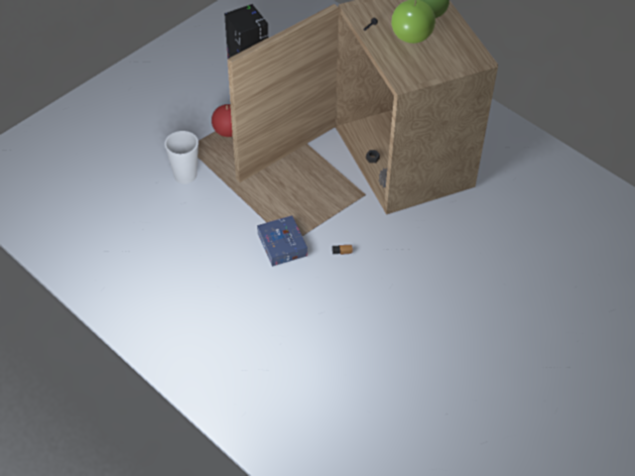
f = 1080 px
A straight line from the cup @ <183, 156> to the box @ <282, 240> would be 0.26 m long.
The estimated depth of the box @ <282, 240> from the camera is 2.10 m.
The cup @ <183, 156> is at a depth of 2.15 m.
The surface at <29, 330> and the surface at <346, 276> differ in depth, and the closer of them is the surface at <346, 276>.
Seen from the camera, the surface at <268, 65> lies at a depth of 2.05 m.
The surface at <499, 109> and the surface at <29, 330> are 1.42 m apart.
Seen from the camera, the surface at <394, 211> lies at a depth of 2.18 m.
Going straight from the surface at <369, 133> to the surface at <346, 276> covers 0.37 m.
